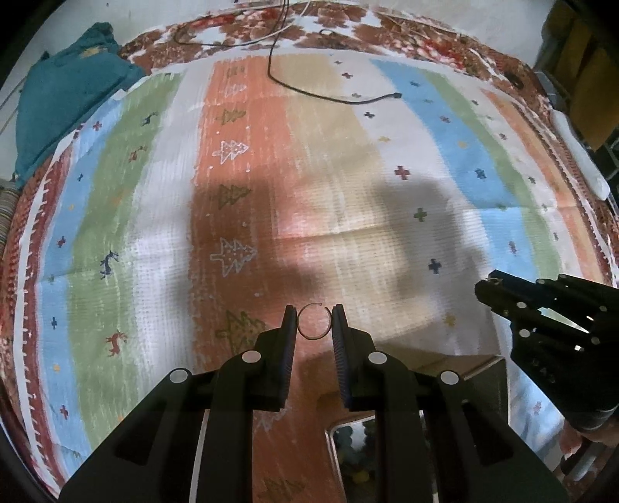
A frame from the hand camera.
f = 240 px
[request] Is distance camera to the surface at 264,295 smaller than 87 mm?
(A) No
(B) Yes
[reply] (A) No
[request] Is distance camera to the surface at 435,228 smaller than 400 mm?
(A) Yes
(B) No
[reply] (A) Yes
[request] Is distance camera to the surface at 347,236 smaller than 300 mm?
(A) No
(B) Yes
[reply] (B) Yes
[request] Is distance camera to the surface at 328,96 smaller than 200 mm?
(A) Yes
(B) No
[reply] (B) No
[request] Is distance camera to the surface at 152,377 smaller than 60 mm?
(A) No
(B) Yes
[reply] (A) No
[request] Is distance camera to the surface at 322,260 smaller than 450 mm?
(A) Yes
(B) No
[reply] (A) Yes
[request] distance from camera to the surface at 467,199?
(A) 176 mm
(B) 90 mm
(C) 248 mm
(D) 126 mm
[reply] (C) 248 mm
